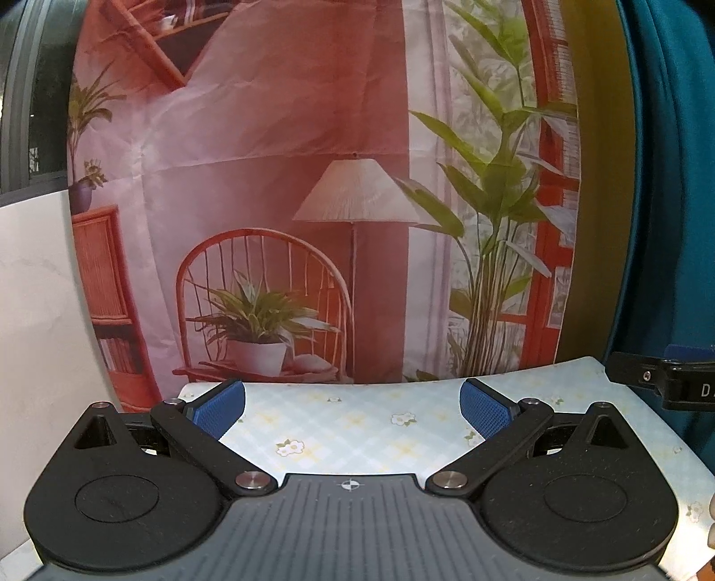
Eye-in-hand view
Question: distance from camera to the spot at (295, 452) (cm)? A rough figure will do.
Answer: Estimated at 49 cm.

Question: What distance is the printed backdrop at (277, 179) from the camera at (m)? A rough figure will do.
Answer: 0.61 m from the camera.

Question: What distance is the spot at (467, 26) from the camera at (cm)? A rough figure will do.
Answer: That's 47 cm.

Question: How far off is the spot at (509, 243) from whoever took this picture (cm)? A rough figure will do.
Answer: Somewhere near 63 cm.

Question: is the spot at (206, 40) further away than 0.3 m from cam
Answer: Yes.

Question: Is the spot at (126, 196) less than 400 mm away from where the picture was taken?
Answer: No.

